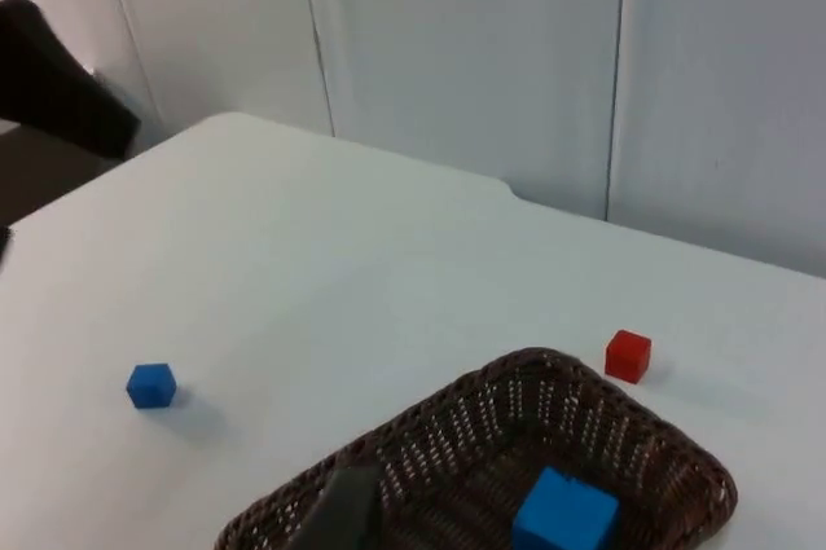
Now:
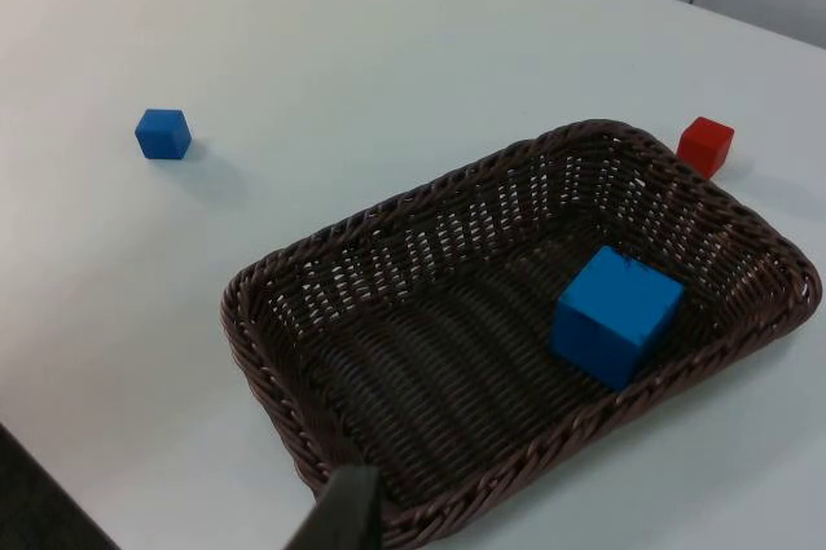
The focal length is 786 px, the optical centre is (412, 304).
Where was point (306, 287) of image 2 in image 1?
[288, 529]
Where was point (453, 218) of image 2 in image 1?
[415, 448]
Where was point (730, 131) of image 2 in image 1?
[648, 341]
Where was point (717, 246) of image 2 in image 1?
[646, 455]
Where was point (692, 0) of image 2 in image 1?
[606, 215]
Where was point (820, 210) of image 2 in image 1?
[736, 405]
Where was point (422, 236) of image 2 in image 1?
[389, 467]
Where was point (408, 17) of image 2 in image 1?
[364, 254]
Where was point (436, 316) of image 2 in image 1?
[409, 540]
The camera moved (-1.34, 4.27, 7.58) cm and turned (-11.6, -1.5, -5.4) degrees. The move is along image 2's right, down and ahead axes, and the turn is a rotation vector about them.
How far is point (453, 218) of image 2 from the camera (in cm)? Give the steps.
Same point in image 1: (415, 448)
Lens distortion: small
With the camera's turn undone = (415, 448) rotated by (11.6, 1.5, 5.4) degrees = (429, 288)
Parallax in y = 288 − 218 = 70 px
Pixels from centre = 288 − 304 = -16 px
Depth = (focal length × move down − pixels from centre × move ahead) / parallax = (786 × 4.27 − (-16) × 7.58) / 70 = (3356.22 − (-121.28)) / 70 = 3477.5 / 70 = 49.7 cm
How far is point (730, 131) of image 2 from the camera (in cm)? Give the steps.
Same point in image 1: (648, 341)
Lens distortion: small
With the camera's turn undone = (648, 341) rotated by (11.6, 1.5, 5.4) degrees = (676, 204)
Parallax in y = 204 − 131 = 73 px
Pixels from centre = 204 − 304 = -100 px
Depth = (focal length × move down − pixels from centre × move ahead) / parallax = (786 × 4.27 − (-100) × 7.58) / 73 = (3356.22 − (-758)) / 73 = 4114.22 / 73 = 56.4 cm
